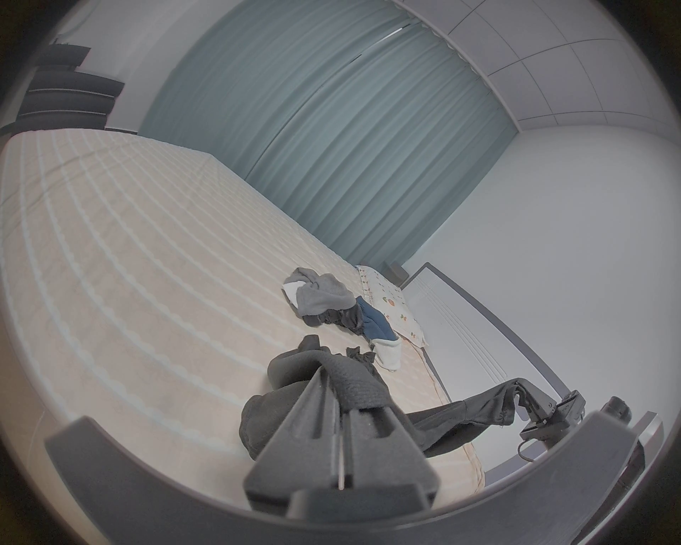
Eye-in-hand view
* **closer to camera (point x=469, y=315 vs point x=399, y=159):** Point x=469, y=315
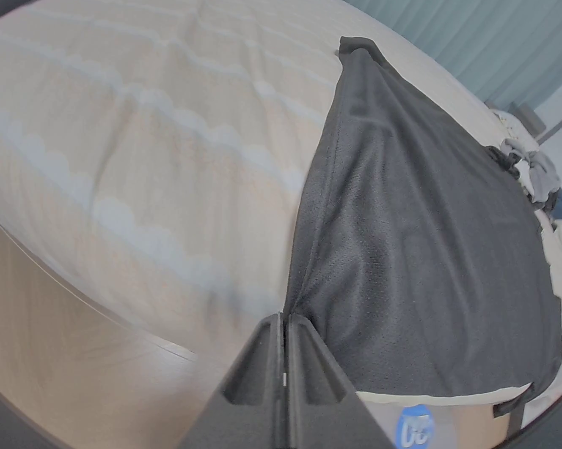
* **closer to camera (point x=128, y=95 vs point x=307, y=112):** Point x=128, y=95
